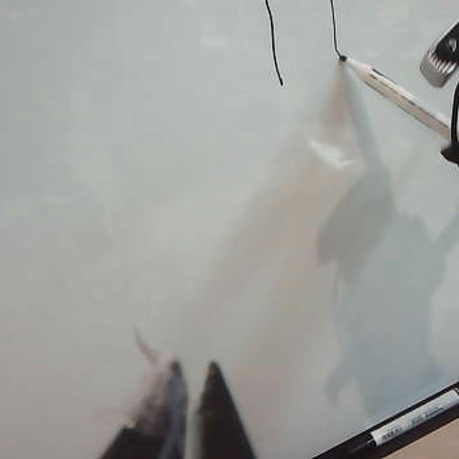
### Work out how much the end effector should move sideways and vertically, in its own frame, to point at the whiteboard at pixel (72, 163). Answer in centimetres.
14 centimetres left / 17 centimetres down

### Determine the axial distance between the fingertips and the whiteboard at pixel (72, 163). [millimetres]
347 millimetres

